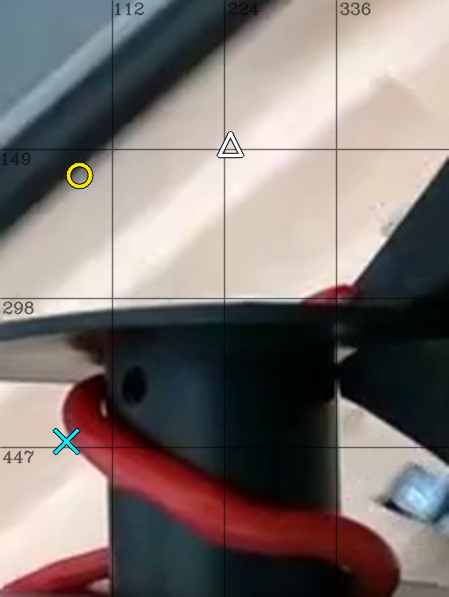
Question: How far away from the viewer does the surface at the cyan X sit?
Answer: 32.1 centimeters, roughly.

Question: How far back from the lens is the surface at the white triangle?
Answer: Its depth is about 34.3 centimeters.

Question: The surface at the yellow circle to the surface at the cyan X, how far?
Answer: Just about 10.3 centimeters.

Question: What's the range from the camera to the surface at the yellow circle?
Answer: The surface at the yellow circle sits about 36.0 centimeters away.

